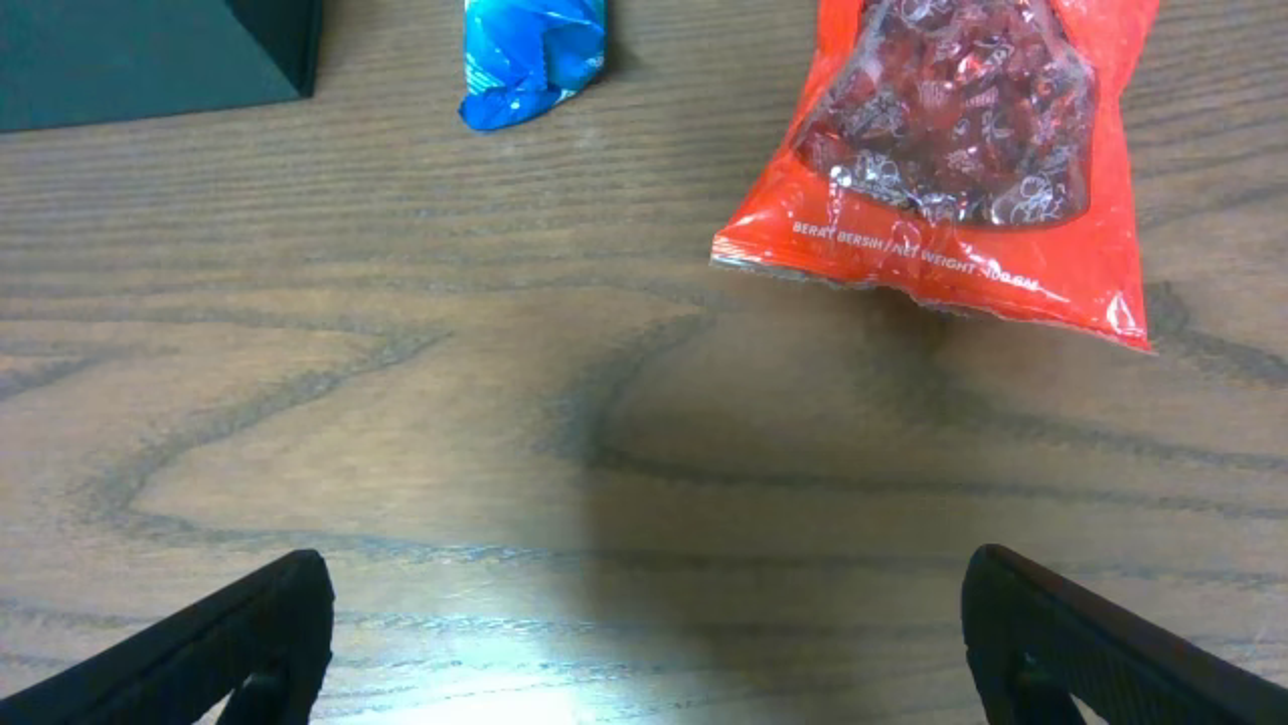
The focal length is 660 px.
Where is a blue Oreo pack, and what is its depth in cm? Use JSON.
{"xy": [530, 51], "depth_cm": 19.5}
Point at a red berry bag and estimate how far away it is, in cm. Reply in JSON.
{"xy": [956, 152], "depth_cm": 17.0}
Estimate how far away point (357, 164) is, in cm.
21.7
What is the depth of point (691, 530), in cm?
17.5
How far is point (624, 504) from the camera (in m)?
0.18
